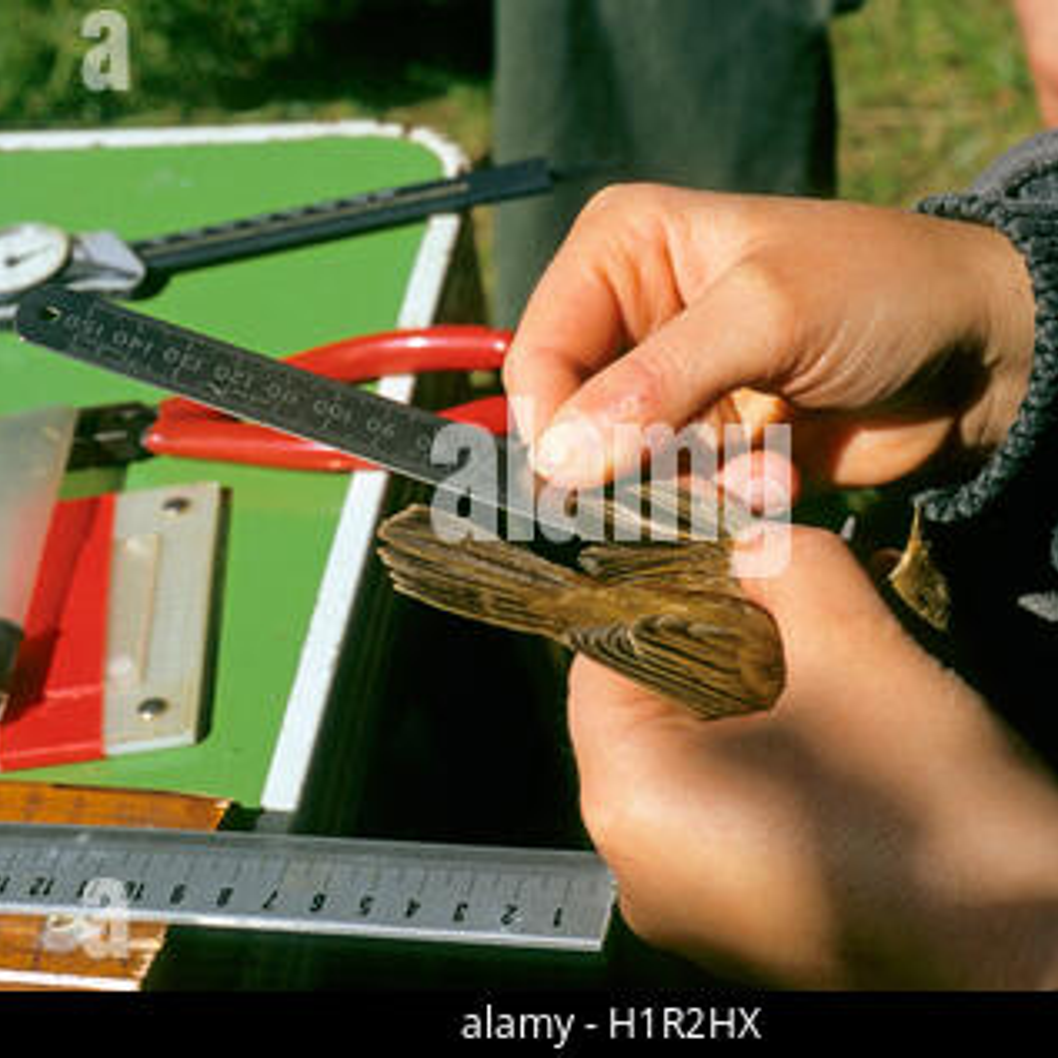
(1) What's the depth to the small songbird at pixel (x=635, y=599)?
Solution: 42.1 cm
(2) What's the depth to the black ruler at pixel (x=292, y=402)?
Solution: 43.7 cm
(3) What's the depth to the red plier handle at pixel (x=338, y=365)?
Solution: 51.2 cm
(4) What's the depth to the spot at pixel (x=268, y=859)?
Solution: 41.6 cm
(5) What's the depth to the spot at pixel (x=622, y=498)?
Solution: 43.8 cm
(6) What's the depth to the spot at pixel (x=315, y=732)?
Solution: 44.1 cm
